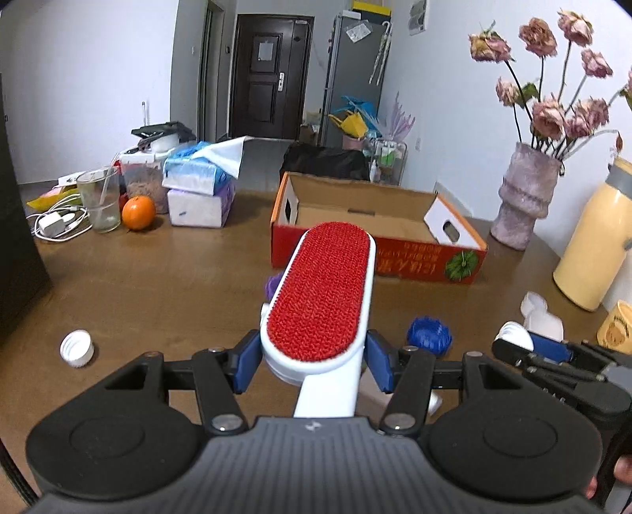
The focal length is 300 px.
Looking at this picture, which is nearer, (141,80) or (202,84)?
(141,80)

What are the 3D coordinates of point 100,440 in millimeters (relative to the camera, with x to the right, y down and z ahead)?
(-46, 38, 42)

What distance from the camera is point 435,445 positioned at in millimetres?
50

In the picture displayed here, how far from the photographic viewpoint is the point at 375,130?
2.204 metres

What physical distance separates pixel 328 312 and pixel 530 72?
1205 mm

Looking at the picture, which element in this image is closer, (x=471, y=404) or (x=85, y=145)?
(x=471, y=404)

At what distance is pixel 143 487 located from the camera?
3.4 centimetres

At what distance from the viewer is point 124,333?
281mm

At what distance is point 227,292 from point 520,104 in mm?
615

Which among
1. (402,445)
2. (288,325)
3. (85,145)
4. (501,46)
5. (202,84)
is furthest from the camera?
(202,84)

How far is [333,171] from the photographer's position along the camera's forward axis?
5.144ft

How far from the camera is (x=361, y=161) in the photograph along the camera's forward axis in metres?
1.576

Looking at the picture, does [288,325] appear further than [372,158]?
No

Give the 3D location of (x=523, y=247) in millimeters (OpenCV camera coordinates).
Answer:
(498, -38, 578)

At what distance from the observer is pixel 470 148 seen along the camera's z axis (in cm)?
118.3

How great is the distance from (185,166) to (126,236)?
0.538ft

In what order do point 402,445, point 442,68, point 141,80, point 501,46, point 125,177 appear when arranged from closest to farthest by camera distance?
point 402,445 → point 501,46 → point 125,177 → point 442,68 → point 141,80

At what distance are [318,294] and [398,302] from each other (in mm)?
260

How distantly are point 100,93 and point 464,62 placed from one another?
2.979m

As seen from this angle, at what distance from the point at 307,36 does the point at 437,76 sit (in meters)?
3.210

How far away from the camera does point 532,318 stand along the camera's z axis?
326 millimetres

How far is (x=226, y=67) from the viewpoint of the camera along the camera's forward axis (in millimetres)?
3539

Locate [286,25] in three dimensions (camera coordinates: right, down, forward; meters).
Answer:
(-0.428, -3.588, 3.368)
